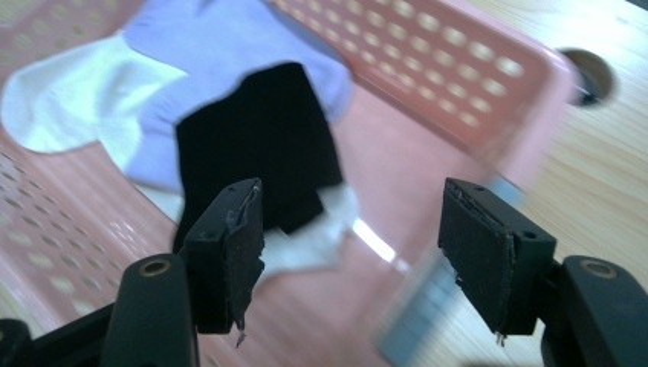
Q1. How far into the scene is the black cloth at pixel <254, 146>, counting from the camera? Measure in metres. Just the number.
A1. 0.187

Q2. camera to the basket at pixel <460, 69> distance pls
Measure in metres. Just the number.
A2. 0.176

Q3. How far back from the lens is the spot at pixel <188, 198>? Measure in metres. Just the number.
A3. 0.193

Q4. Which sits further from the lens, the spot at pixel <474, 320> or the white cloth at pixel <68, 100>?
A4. white cloth at pixel <68, 100>

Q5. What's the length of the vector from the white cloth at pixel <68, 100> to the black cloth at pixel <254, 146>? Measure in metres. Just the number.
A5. 0.151

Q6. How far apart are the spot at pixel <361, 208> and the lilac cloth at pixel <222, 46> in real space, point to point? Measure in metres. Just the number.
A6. 0.153

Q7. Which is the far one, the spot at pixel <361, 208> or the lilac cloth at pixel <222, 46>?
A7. lilac cloth at pixel <222, 46>

